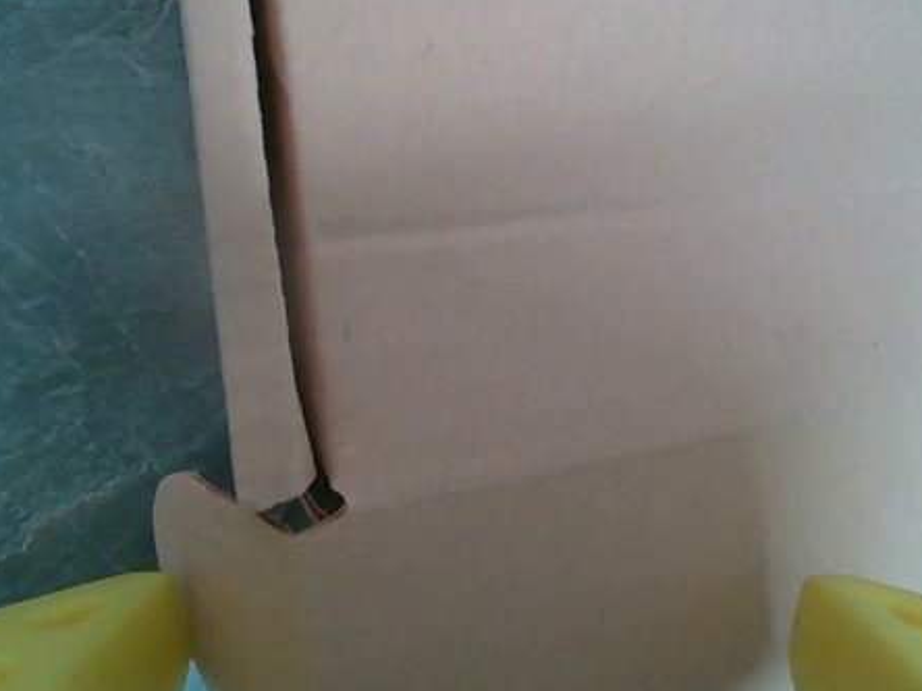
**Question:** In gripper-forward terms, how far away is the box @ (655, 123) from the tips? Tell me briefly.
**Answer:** Around 2 centimetres to go.

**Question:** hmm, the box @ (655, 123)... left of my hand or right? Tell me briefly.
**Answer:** Right, judging by the image.

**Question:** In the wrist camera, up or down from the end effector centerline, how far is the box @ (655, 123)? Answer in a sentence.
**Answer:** Shift 5 centimetres up to line up.

